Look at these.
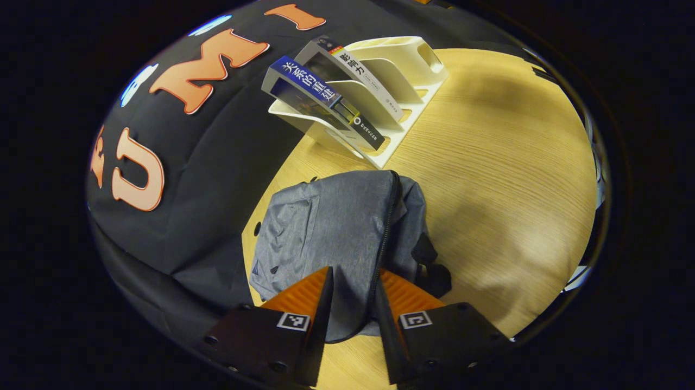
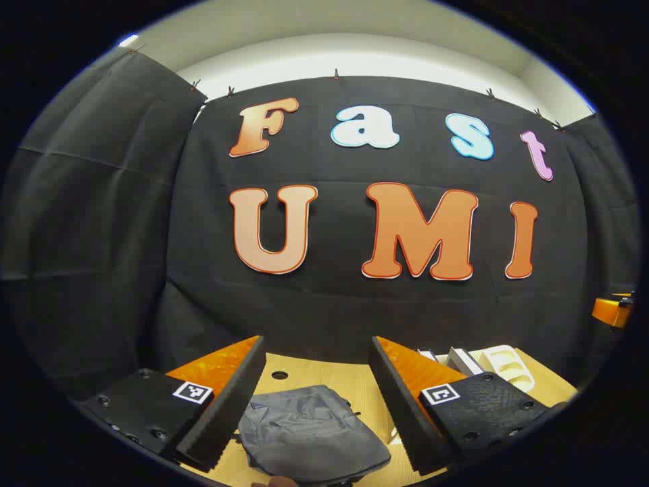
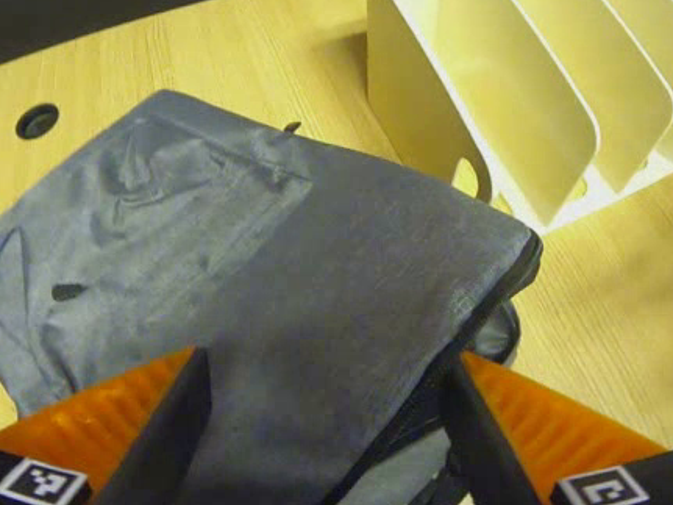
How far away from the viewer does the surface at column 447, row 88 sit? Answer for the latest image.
28.9 centimeters.
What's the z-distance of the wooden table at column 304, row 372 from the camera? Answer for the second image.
64.4 centimeters.
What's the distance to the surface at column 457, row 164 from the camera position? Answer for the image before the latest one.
58.4 centimeters.
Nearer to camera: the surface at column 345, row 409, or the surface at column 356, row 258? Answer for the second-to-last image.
The surface at column 345, row 409.
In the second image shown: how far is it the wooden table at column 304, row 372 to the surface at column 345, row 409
26.6 centimeters.
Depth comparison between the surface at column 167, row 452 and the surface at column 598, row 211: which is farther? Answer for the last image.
The surface at column 598, row 211.
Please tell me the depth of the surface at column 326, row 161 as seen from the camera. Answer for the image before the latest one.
66.2 centimeters.
